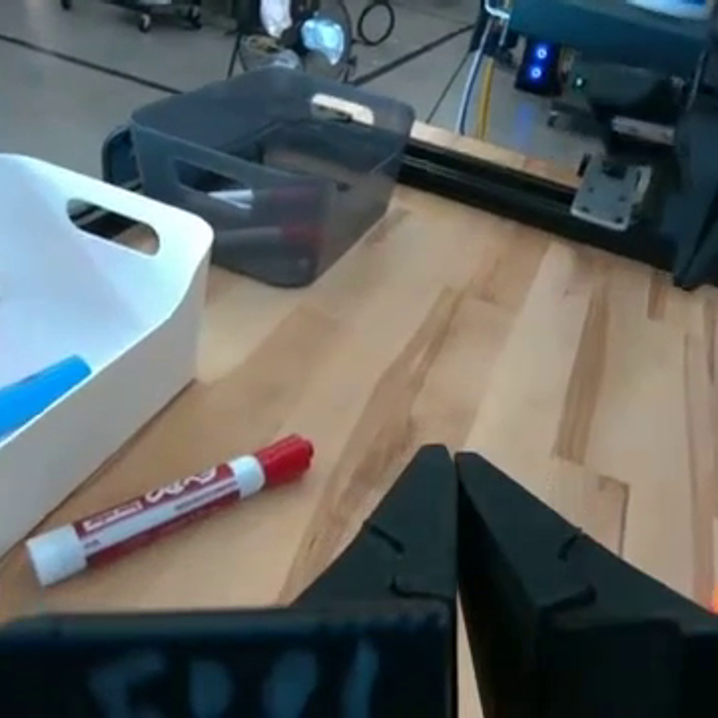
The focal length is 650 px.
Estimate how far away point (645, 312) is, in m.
0.482
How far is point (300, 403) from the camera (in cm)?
34.1
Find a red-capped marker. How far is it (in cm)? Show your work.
Position in the image: (166, 505)
Edge pixels: (33, 564), (311, 455)
Size in the image = sqrt((311 - 33)^2 + (564 - 455)^2) = 299 px
True size ≈ 11.6 cm
Distance from the camera = focal length * true size / size in the image = 650 * 11.6 / 299 = 25.2 cm
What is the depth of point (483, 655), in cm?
8.1
